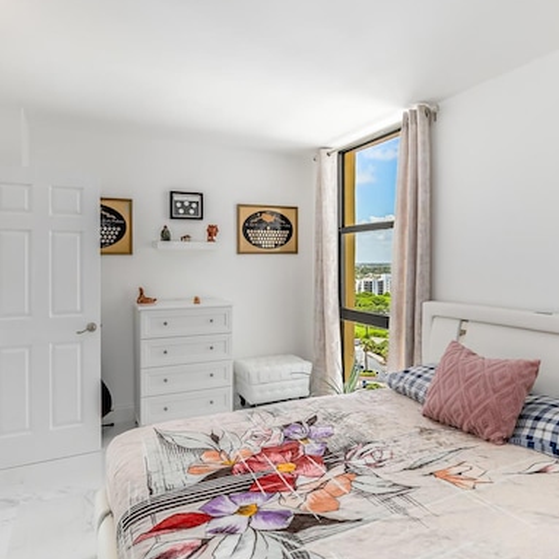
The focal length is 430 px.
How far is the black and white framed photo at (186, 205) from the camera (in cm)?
389.2
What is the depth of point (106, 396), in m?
3.303
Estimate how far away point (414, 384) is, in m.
2.433
